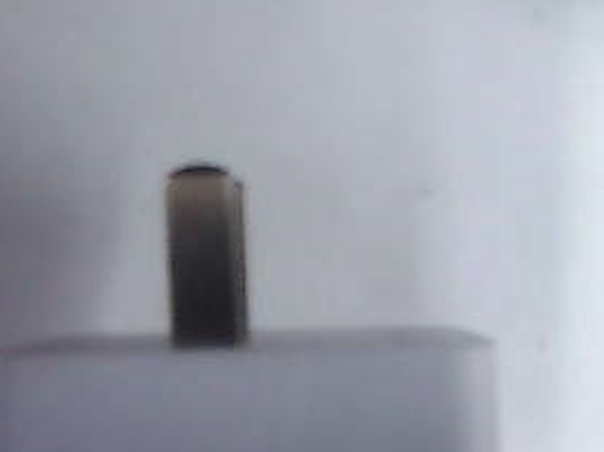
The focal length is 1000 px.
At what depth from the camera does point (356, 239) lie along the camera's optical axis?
139 mm

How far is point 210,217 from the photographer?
86 millimetres

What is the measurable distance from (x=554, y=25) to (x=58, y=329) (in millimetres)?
82

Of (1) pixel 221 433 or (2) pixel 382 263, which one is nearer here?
(1) pixel 221 433

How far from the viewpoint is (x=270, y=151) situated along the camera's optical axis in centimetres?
13.2

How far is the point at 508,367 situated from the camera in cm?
15.3

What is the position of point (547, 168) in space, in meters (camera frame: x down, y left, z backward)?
(-0.009, -0.037, -0.149)

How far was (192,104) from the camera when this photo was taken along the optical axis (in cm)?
12.7

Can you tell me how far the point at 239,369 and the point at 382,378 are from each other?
11 millimetres

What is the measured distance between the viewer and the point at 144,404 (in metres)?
0.08

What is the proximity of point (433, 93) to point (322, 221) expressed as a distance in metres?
0.02

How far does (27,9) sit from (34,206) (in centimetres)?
2.3

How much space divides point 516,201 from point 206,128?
0.162 feet

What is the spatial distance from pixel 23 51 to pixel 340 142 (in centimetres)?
4.3

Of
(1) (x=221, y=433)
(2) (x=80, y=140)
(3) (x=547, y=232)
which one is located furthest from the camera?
(3) (x=547, y=232)

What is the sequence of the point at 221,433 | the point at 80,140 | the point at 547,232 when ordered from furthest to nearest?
the point at 547,232
the point at 80,140
the point at 221,433

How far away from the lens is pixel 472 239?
0.15m

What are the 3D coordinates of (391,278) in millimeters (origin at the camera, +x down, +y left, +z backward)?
(7, -13, -142)

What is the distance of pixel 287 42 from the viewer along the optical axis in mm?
130

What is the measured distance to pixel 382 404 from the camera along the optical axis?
7.8cm

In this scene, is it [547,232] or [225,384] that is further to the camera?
[547,232]

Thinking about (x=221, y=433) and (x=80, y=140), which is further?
(x=80, y=140)

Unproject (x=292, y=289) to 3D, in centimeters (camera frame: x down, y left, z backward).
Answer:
(0.9, 0.1, -13.7)
